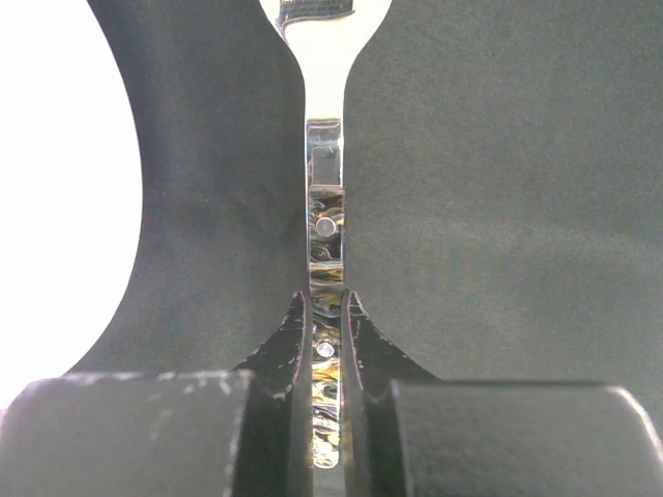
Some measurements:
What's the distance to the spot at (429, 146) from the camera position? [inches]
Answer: Approximately 6.0 inches
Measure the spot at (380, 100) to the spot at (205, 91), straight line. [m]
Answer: Approximately 0.063 meters
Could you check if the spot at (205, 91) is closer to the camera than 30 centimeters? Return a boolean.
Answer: True
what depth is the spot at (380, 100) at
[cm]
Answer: Approximately 14.7 centimeters
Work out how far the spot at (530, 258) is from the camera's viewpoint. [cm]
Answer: Approximately 17.1 centimeters
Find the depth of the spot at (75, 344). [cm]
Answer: Approximately 14.7 centimeters
